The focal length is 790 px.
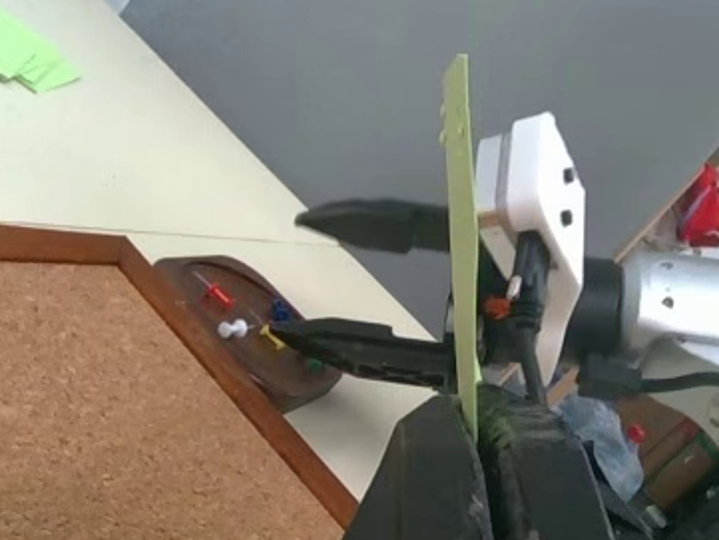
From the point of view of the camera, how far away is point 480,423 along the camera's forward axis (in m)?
0.084

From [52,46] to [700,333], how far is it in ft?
1.426

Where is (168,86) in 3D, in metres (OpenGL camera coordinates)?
(-0.149, 0.143, -0.636)

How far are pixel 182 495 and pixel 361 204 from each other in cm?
16.9

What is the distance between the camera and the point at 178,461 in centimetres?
24.6

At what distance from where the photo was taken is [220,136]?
0.624m

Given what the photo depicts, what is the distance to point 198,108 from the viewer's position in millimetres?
642

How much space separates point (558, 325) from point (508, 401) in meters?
0.208

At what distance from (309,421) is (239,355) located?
4.4 centimetres

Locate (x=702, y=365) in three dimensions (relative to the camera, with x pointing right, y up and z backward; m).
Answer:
(0.138, -0.038, -0.302)

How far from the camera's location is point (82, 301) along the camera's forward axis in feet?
0.941

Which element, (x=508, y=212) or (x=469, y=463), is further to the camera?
(x=508, y=212)

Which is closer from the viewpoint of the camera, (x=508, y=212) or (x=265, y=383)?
(x=508, y=212)

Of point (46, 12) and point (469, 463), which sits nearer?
point (469, 463)

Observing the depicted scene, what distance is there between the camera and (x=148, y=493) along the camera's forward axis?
0.225m

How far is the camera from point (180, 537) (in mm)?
219

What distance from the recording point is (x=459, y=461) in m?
0.070
